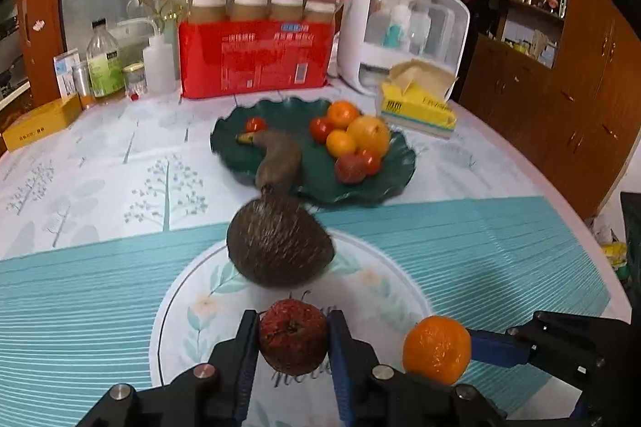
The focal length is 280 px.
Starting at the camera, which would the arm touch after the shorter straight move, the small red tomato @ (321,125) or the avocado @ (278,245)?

the avocado

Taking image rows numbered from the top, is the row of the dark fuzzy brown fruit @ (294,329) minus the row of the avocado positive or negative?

positive

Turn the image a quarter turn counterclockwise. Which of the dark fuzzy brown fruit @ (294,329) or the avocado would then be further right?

the dark fuzzy brown fruit

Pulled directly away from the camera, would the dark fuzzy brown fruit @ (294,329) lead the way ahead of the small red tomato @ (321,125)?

no

